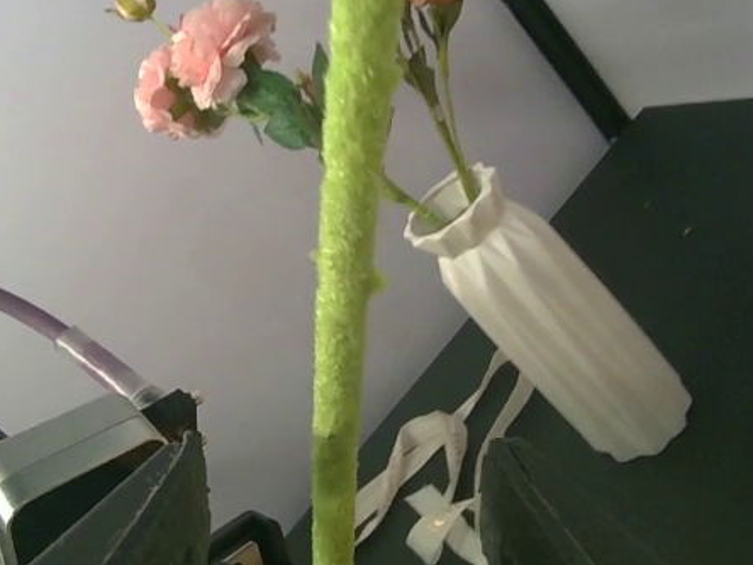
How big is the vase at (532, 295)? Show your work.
Actual size ≈ 24.5 cm
Endpoints: (436, 187), (665, 445)
Size in the image = sqrt((665 - 436)^2 + (445 - 187)^2) = 345 px
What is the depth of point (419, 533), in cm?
55.4
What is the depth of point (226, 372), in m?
0.738
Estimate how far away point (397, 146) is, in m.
0.771
